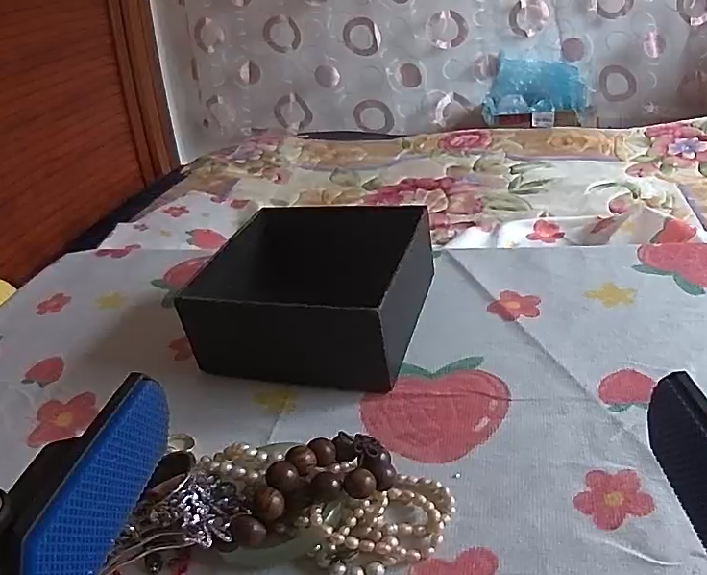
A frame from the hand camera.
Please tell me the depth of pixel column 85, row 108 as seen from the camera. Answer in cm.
Estimated at 123.1 cm.
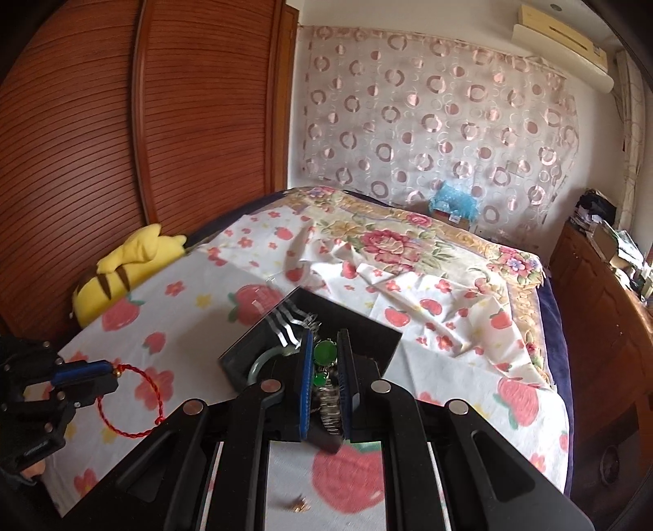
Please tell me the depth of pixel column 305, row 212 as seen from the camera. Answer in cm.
Estimated at 116.8 cm.
